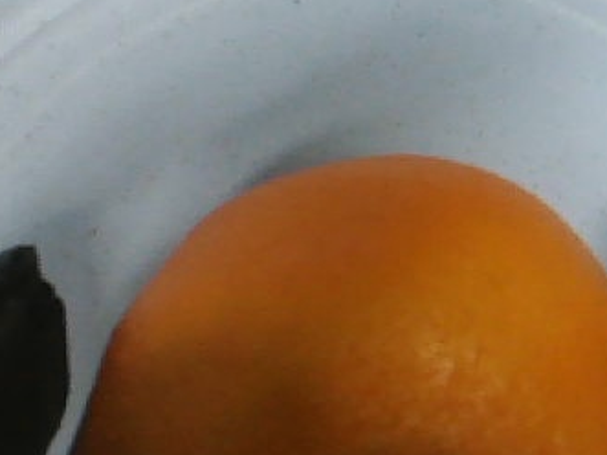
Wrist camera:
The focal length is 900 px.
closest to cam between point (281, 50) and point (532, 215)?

Point (532, 215)

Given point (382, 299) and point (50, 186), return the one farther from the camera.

Point (50, 186)

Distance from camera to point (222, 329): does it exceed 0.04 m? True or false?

True

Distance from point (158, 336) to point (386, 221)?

About 0.028 m

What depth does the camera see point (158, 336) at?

About 0.103 m

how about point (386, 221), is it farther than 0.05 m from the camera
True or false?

True

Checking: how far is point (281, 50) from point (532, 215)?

About 0.068 m

